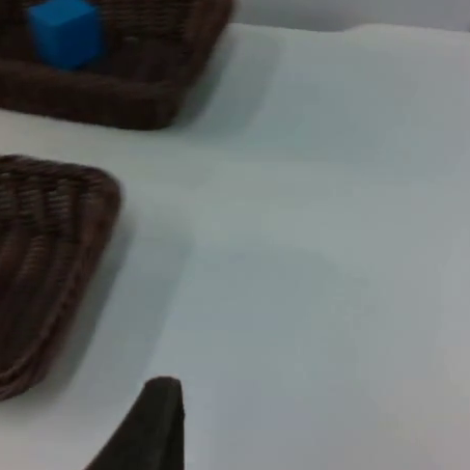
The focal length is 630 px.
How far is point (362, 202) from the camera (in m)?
0.538
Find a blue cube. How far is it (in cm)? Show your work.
Location: (64, 25)
Opposite edges: (36, 42), (100, 21)
Span in pixels = sqrt((100 - 36)^2 + (42 - 21)^2) = 67 px
Actual span ≈ 6.9 cm
Depth = focal length * actual span / span in pixels = 630 * 6.9 / 67 = 64.9 cm
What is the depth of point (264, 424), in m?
0.409
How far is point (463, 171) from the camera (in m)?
0.558
